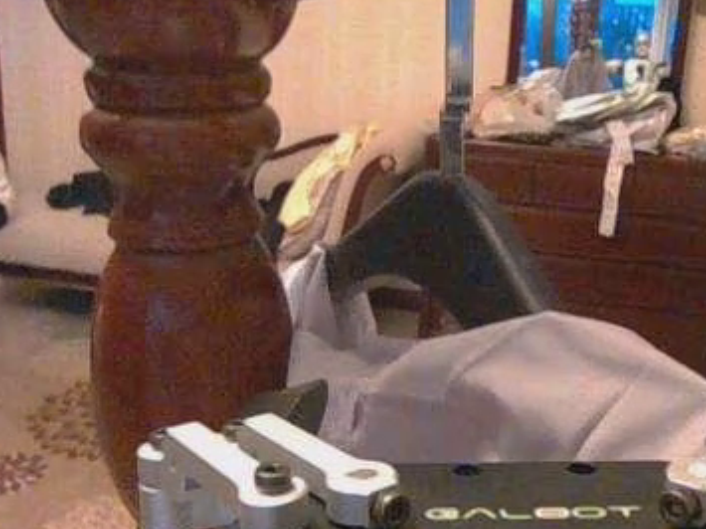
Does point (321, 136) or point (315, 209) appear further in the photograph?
point (321, 136)

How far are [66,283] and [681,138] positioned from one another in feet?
7.97

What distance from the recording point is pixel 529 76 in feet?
10.35

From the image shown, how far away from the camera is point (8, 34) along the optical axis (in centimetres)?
389.2

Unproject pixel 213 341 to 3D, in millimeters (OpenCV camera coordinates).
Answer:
(-52, 29, 310)

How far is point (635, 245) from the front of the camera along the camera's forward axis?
109.75 inches

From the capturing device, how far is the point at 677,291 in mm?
2793

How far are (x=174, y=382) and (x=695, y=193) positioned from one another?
270.9 cm

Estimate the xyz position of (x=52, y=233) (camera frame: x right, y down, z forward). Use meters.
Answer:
(-1.172, -0.129, 3.289)

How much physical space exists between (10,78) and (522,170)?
2.57m

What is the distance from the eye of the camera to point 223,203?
30.6cm

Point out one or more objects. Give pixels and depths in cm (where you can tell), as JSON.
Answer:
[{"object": "clothes hanger", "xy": [434, 245]}, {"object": "shirt", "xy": [524, 386]}, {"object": "dark wooden pole", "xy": [187, 227], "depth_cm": 30.1}]

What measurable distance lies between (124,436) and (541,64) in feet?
10.11

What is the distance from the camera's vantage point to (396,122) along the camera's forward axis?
344.6 centimetres

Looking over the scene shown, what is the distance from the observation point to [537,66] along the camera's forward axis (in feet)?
10.33

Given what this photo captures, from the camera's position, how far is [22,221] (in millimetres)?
3369

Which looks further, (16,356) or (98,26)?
(16,356)
